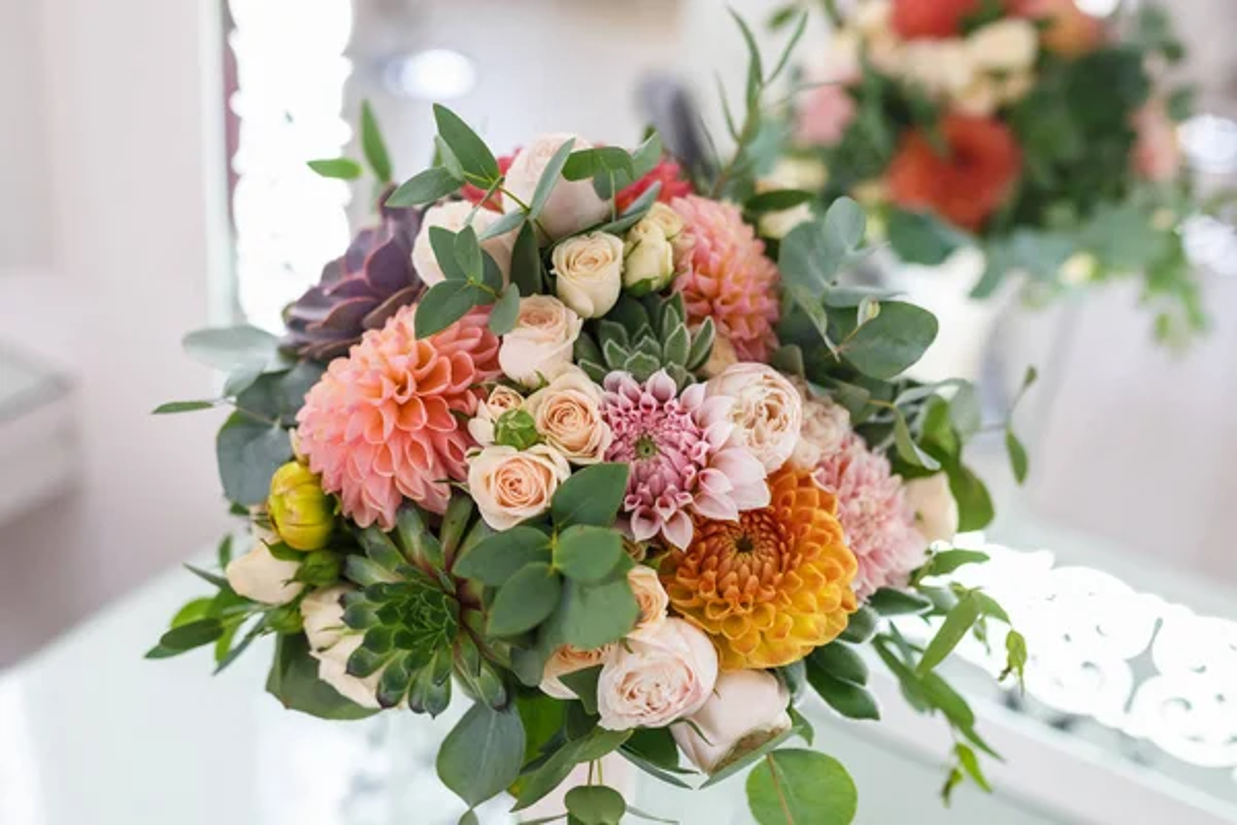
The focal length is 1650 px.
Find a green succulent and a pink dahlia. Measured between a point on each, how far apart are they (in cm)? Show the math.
Green succulent: at (421, 613), depth: about 67.1 cm
Pink dahlia: at (398, 415), depth: about 67.0 cm
Offset across the image: about 8.1 cm
Depth offset = 67.1 - 67.0 = 0.1 cm
Straight-line distance = sqrt(offset across the image^2 + depth offset^2) = sqrt(8.1^2 + 0.1^2) = 8.1 cm
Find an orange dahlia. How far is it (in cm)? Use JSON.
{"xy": [767, 578], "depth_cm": 66.8}
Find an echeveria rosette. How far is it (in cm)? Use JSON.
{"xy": [357, 289], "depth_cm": 74.1}
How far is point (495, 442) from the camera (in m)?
0.655
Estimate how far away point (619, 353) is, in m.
0.672
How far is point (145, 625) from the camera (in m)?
1.107
